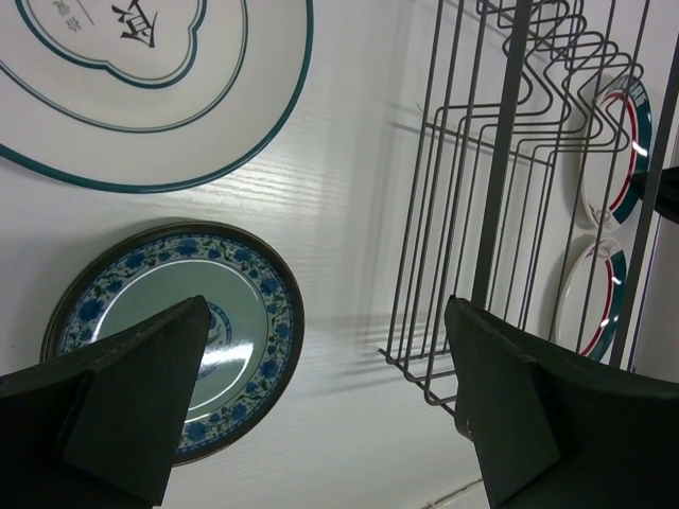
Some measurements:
i need the depth for the spot at pixel 266,402
286 millimeters

How big is the depth gap between the spot at pixel 582,27 and the spot at pixel 407,181?
112 millimeters

Measure the straight-line distance from the smaller teal patterned plate @ 244,310 to the spot at pixel 266,402.
68 millimeters

